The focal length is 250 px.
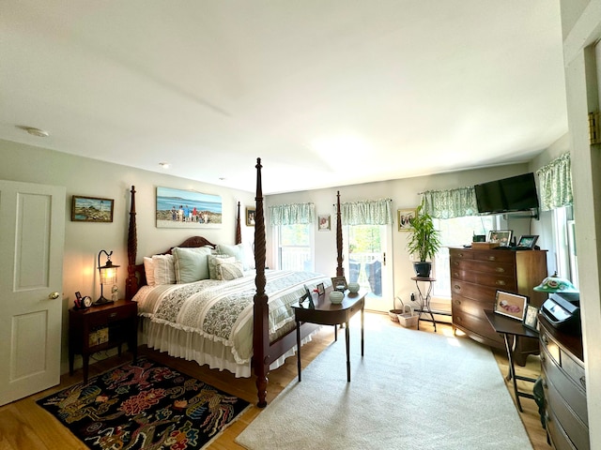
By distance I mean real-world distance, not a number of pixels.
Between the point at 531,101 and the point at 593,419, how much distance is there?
2.01 m

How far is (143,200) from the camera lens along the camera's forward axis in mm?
3445

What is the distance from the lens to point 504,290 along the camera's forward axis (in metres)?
2.71

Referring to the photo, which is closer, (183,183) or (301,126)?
(301,126)

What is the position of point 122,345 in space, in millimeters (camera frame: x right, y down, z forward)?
(-2239, 1518, 3100)

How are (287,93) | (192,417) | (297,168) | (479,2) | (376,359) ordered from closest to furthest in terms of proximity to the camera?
(479,2) → (287,93) → (192,417) → (376,359) → (297,168)

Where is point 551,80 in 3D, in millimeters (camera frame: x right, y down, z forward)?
(1604, -926, 1573)

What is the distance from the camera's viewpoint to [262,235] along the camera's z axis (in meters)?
2.27

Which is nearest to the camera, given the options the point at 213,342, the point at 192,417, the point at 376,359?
the point at 192,417

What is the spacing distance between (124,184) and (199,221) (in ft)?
4.01

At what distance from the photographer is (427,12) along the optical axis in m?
1.07

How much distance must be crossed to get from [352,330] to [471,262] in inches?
73.6

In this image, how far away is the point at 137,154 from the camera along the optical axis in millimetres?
2818

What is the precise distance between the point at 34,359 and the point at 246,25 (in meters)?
3.35

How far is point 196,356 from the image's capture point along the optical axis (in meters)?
2.45

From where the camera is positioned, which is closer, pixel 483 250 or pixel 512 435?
pixel 512 435

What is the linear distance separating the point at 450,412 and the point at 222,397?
6.23ft

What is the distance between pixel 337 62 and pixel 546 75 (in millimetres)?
1324

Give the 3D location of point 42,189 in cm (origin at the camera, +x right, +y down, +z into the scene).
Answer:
(-251, -34, 240)

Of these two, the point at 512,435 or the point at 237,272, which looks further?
the point at 237,272

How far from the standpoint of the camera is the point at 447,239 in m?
3.97

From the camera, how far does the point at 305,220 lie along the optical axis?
5.07 meters

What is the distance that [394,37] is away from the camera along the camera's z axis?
1.20 m
